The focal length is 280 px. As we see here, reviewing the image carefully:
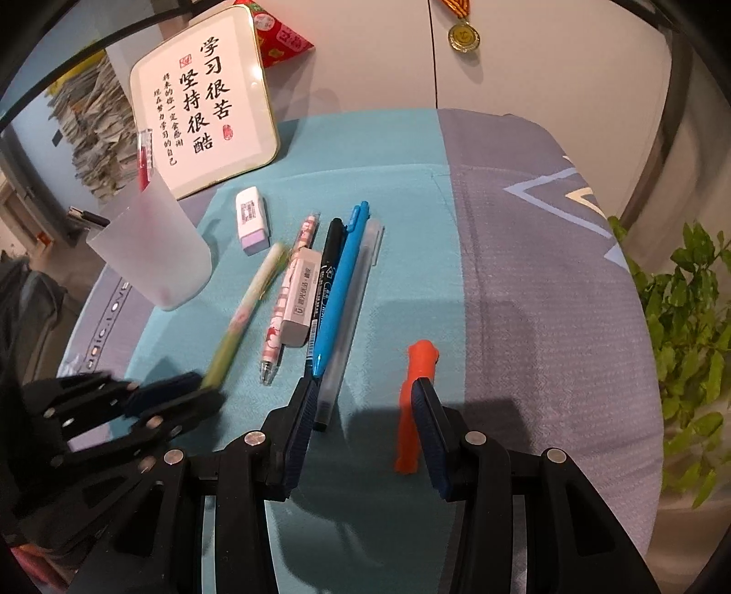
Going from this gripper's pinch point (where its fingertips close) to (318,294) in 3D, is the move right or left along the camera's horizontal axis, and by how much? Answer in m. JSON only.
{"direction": "left", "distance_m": 0.028}

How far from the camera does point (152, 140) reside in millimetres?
238

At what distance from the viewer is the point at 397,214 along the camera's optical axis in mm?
205

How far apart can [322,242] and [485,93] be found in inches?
19.64

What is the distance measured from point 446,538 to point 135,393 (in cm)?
17.8

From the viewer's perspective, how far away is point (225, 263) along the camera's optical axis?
8.30 inches

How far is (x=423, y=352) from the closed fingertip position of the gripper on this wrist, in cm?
3.5

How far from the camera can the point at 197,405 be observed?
12.9 cm

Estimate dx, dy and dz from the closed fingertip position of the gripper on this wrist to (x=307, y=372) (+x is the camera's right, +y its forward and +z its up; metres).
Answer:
(-0.031, 0.017, 0.005)

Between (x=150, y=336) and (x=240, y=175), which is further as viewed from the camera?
(x=240, y=175)

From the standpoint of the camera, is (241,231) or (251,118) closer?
(241,231)

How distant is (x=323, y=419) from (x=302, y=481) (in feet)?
0.117

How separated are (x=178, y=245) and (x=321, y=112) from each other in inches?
20.56

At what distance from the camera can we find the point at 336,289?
16.7 centimetres

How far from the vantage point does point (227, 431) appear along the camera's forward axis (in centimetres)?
14.0

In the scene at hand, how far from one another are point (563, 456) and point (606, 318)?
0.133 m

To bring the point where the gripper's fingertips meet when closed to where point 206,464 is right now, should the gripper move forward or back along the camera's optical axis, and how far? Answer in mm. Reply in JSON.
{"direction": "back", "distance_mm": 66}

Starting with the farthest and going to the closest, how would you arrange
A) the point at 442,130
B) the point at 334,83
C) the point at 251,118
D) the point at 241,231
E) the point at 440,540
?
the point at 334,83 → the point at 442,130 → the point at 251,118 → the point at 241,231 → the point at 440,540

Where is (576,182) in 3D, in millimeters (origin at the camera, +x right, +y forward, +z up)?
(217, 203, 132)

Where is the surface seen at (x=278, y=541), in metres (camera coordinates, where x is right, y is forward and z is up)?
(-0.043, 0.105, -0.118)

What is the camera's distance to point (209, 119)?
239 millimetres

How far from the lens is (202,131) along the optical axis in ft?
0.809

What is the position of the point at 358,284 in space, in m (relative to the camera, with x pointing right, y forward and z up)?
(-0.003, 0.176, 0.017)

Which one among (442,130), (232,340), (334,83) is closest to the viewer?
(232,340)

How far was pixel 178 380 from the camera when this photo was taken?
0.456ft

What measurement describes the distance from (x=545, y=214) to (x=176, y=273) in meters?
0.295

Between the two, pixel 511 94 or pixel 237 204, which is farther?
pixel 511 94
